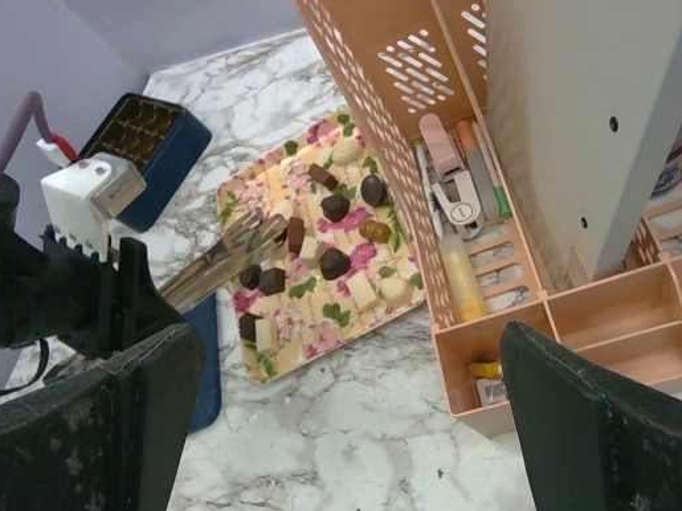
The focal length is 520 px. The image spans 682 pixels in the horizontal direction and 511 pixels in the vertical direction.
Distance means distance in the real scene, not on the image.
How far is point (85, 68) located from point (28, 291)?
694 mm

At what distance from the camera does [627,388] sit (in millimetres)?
89

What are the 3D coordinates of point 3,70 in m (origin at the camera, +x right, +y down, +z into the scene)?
(-0.503, -0.275, 0.801)

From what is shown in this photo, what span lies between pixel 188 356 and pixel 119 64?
0.977m

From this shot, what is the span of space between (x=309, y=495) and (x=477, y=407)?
177mm

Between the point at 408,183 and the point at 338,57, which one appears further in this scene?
the point at 408,183

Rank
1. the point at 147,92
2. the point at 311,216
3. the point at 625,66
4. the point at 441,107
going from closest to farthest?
1. the point at 625,66
2. the point at 441,107
3. the point at 311,216
4. the point at 147,92

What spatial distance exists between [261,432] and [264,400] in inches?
1.24

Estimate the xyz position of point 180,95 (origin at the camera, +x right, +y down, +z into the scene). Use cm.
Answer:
(-26.5, -26.4, 88.1)

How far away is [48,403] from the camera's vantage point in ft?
0.298

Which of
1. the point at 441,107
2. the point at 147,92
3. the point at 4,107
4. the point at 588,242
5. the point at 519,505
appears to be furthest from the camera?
the point at 147,92

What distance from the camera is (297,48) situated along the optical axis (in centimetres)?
78.5

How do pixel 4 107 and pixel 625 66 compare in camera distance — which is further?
pixel 4 107

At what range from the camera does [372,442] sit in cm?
45.4

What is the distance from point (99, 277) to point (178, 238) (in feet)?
1.075

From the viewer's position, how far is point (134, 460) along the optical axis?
10.8 cm

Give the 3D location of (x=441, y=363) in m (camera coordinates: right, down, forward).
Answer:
(0.072, 0.077, 0.365)

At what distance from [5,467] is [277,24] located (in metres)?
0.848

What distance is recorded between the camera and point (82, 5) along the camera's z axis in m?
0.883

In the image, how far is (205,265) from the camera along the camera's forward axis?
50.9 centimetres

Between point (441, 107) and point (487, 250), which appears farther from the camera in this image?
point (441, 107)

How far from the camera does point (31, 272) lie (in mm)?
354

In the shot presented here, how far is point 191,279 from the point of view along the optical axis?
510mm
